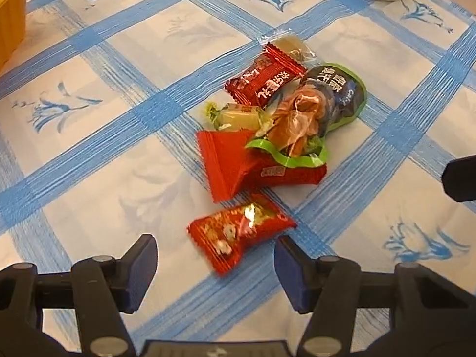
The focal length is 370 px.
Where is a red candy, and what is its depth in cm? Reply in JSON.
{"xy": [240, 228], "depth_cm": 17.1}
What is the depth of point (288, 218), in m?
0.176
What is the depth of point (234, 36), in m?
0.285
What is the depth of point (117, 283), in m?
0.093
